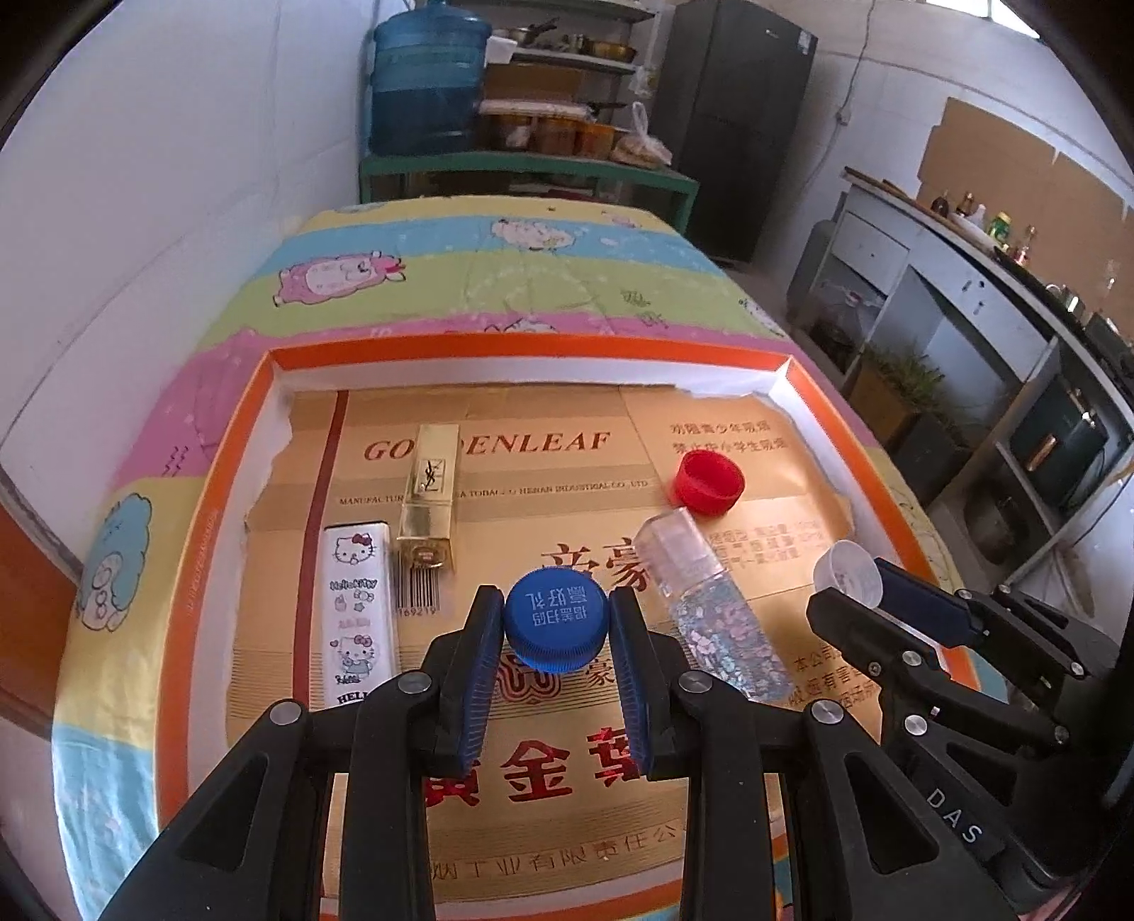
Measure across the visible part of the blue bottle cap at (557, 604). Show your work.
Physical size ≈ 3.1 cm
Opposite edges: (554, 674), (559, 566)
Size in pixels = √((559 - 554)² + (674 - 566)²) = 108 px
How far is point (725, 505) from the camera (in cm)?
17.7
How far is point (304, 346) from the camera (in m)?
0.179
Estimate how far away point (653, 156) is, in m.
0.831
